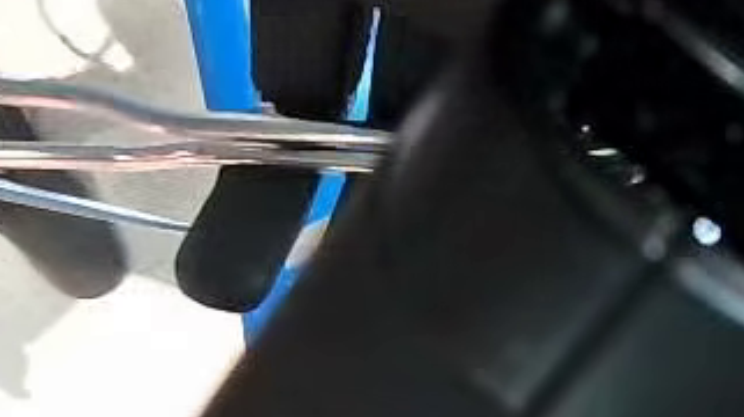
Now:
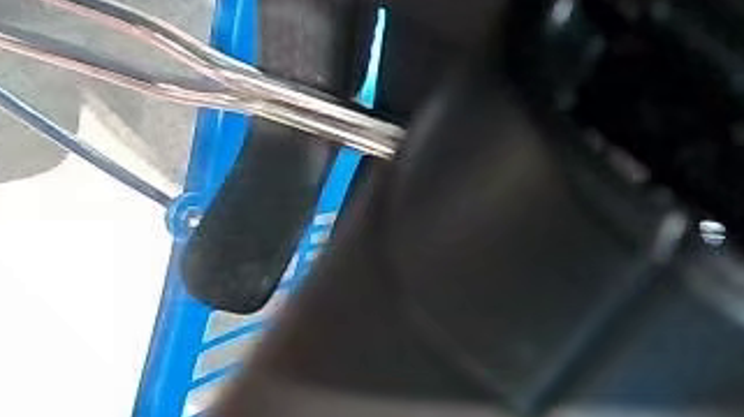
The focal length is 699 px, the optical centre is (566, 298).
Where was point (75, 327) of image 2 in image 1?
[220, 346]
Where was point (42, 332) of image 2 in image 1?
[194, 354]
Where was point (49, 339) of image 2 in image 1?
[201, 360]
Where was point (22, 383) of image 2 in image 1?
[184, 403]
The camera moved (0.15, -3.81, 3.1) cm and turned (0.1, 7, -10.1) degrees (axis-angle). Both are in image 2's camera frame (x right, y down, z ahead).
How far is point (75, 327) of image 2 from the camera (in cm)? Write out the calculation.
In image 1: (220, 346)
Lens distortion: small
Corrected for the turn = (220, 346) rotated by (-0.1, -7, 10.1) degrees = (103, 277)
Disparity in y = 277 - 327 = -50 px
Pixels from centre = 277 - 298 = -21 px
Depth = (focal length * move down - pixels from centre * move ahead) / disparity = (699 * (-3.81) - (-21) * 3.1) / (-50) = (-2663.19 - (-65.1)) / (-50) = -2598.09 / (-50) = 52.0 cm
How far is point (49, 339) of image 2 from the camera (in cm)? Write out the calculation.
In image 1: (201, 360)
Lens distortion: small
Corrected for the turn = (201, 360) rotated by (-0.1, -7, 10.1) degrees = (79, 288)
Disparity in y = 288 - 339 = -51 px
Pixels from centre = 288 - 298 = -10 px
Depth = (focal length * move down - pixels from centre * move ahead) / disparity = (699 * (-3.81) - (-10) * 3.1) / (-51) = (-2663.19 - (-31)) / (-51) = -2632.19 / (-51) = 51.6 cm
